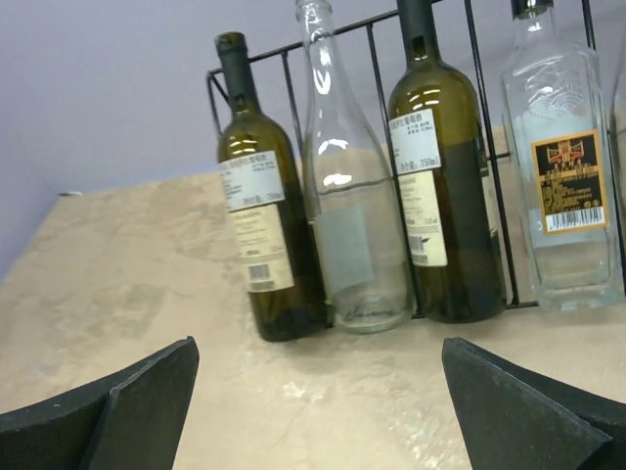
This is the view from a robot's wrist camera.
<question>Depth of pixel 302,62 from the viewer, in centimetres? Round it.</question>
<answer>Approximately 40 cm</answer>
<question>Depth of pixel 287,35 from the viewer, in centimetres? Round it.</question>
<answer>Approximately 51 cm</answer>
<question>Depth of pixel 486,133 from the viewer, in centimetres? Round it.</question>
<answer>Approximately 34 cm</answer>
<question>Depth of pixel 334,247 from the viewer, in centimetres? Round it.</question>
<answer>Approximately 37 cm</answer>
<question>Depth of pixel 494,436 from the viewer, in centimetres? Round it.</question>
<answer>Approximately 10 cm</answer>
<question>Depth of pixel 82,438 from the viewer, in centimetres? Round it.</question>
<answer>Approximately 8 cm</answer>
